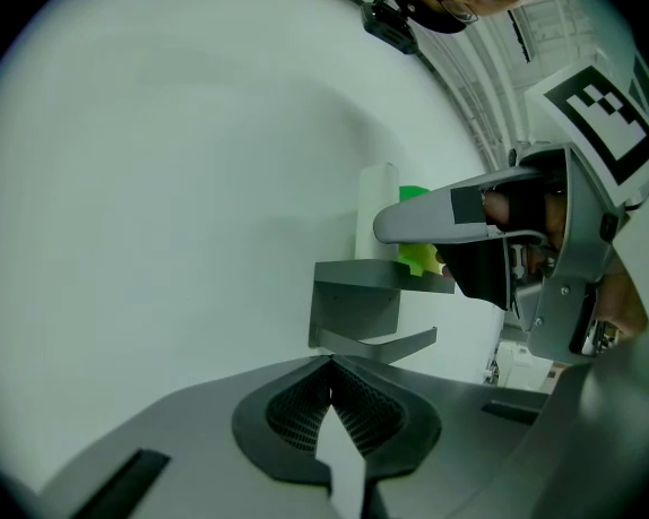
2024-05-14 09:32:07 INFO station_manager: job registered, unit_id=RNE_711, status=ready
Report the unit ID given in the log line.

The unit ID is RNE_711.

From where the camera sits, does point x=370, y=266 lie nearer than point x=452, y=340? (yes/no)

Yes.

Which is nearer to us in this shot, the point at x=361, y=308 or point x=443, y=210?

Point x=443, y=210.

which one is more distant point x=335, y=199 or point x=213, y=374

Point x=335, y=199.

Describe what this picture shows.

A wide-angle view from a gripper shows a grey holder against a white surface with a white object and something green and yellow on it, while a hand works a second grey gripper device beside it.

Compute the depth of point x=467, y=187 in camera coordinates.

Approximately 63 millimeters.

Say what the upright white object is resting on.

The upright white object is resting on a grey shelf-like holder.

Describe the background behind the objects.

The background is mostly a plain, smooth white surface.

